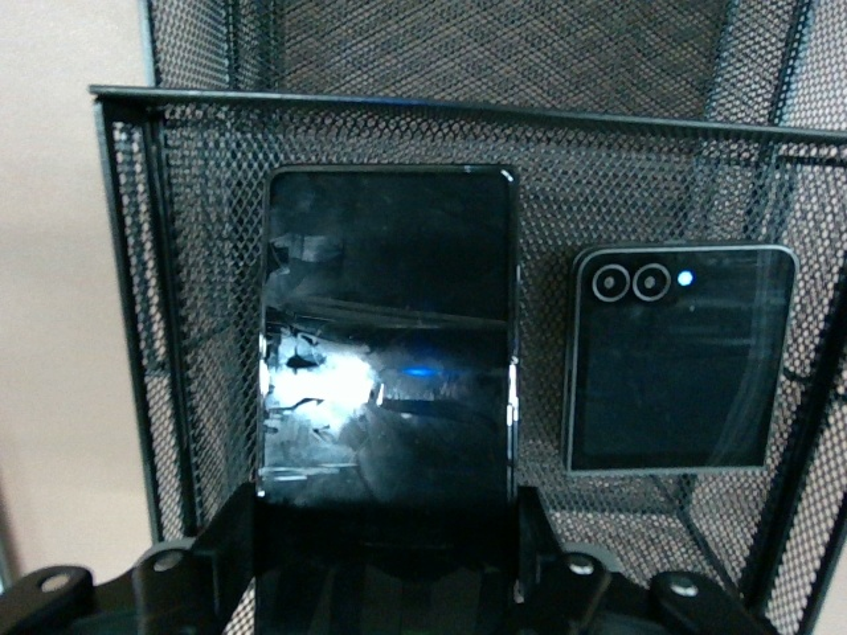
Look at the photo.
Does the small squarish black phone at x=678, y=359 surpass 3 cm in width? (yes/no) Yes.
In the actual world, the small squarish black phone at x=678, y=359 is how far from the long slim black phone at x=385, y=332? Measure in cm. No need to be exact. 10
